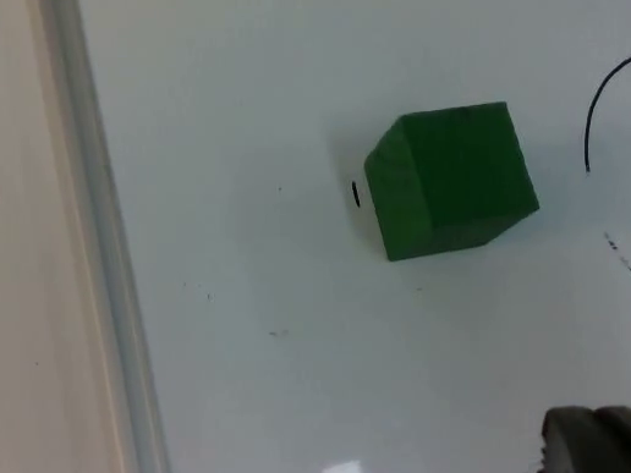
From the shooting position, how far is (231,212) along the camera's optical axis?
33.0 cm

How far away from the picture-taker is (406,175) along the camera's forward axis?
1.019ft

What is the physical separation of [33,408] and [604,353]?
256mm

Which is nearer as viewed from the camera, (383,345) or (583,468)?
(583,468)

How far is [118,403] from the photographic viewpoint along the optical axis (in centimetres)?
29.1

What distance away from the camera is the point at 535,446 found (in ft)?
1.094

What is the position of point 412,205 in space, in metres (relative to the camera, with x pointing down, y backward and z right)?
(-0.013, -0.310, 0.040)

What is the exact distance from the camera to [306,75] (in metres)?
0.364

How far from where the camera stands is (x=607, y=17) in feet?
1.420

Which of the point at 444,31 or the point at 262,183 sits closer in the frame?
the point at 262,183

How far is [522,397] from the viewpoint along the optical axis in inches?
13.37

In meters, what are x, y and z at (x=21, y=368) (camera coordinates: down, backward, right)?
(0.051, -0.286, -0.113)

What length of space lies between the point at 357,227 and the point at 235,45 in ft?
0.344

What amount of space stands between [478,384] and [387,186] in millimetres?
97

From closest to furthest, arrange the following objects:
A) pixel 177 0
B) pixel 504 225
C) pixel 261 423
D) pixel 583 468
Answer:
1. pixel 583 468
2. pixel 261 423
3. pixel 504 225
4. pixel 177 0

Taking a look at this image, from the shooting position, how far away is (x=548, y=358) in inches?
13.77

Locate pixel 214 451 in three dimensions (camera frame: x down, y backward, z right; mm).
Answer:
(85, -294, -40)

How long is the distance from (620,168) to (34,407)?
307 mm

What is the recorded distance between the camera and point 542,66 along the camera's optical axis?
40.7 cm

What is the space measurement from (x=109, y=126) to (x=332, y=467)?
17.4 centimetres

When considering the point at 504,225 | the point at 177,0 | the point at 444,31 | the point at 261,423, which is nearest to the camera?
the point at 261,423

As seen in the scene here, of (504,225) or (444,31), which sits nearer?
(504,225)

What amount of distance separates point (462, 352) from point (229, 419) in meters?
0.110
